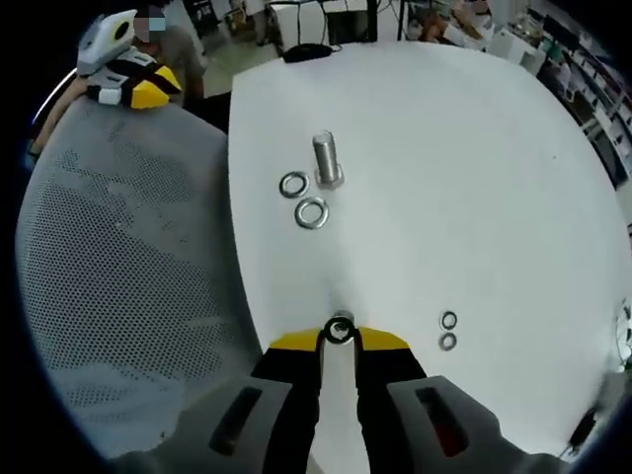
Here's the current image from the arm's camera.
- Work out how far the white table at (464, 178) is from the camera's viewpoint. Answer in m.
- about 0.220 metres
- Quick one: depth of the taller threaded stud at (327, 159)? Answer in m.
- about 0.186 metres
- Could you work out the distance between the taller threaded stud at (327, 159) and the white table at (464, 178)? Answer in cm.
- about 17.7 centimetres
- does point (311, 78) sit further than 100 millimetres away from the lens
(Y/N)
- Y
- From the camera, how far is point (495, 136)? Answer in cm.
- about 24.0 centimetres
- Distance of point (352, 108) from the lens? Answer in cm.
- about 27.3 centimetres
